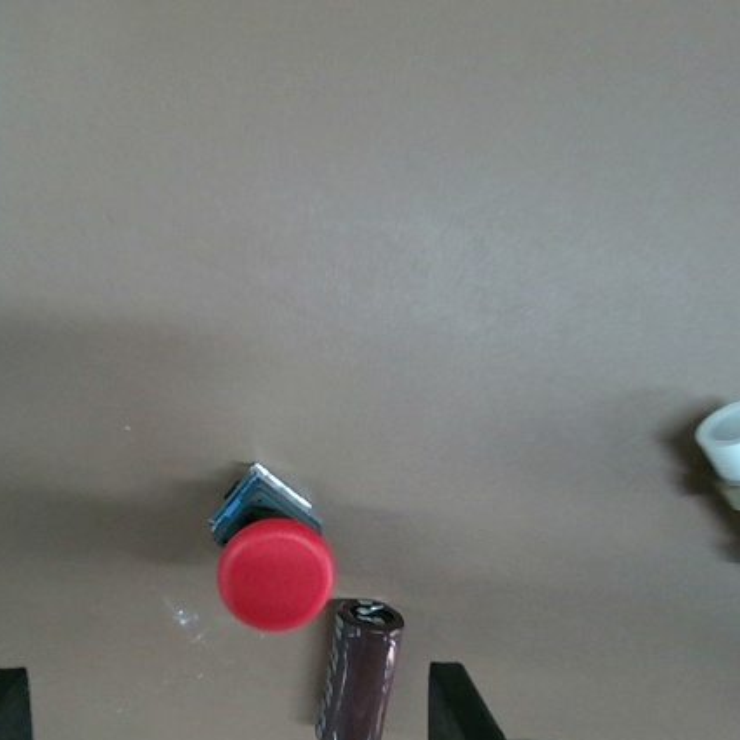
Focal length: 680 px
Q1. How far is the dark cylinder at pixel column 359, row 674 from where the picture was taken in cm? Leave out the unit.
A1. 28.1

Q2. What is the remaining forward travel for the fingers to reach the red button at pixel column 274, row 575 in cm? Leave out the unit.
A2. 5.2

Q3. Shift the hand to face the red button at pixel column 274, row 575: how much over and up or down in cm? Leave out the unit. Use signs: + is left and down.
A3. -1.0, -1.0

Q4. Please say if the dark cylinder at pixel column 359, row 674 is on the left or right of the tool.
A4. right

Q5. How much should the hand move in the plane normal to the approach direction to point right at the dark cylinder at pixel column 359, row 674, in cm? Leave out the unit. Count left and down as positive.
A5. -4.5, 5.2

